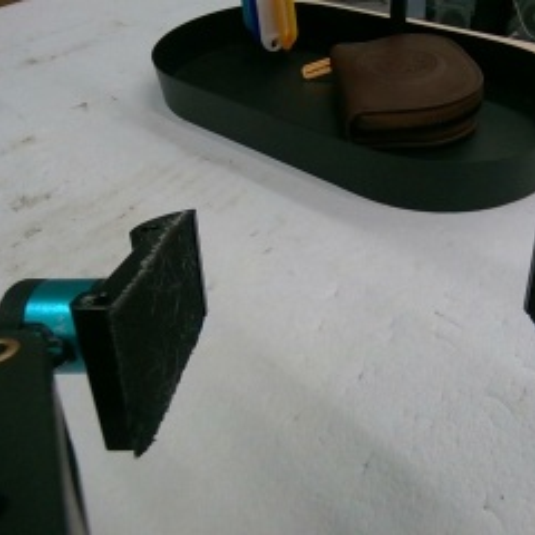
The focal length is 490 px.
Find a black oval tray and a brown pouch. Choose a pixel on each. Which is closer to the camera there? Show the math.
Black oval tray: at (235, 85), depth ≈ 35.8 cm
Brown pouch: at (409, 76), depth ≈ 28.7 cm
Comparison: 28.7 < 35.8
Answer: brown pouch
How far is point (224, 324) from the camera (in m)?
0.200
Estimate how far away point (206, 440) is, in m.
0.164
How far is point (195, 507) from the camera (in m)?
0.149
